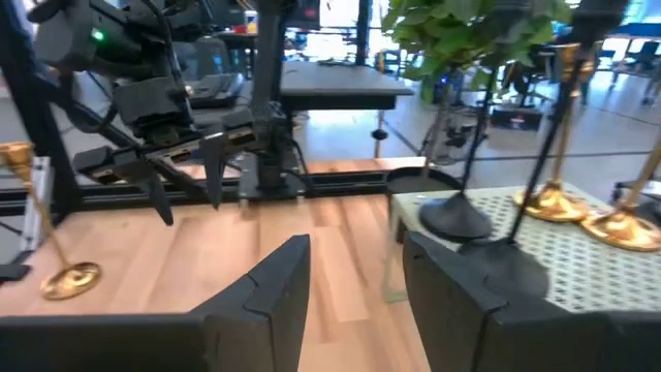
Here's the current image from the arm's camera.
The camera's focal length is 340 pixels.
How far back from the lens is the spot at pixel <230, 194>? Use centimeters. ~64.5 cm.
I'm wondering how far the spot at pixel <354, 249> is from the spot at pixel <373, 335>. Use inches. ~6.2 in.
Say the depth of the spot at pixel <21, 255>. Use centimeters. ~49.0 cm.
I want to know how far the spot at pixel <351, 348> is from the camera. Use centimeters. ~37.1 cm.
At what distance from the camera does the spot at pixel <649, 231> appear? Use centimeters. ~30.6 cm.
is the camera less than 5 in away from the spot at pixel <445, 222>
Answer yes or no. No.
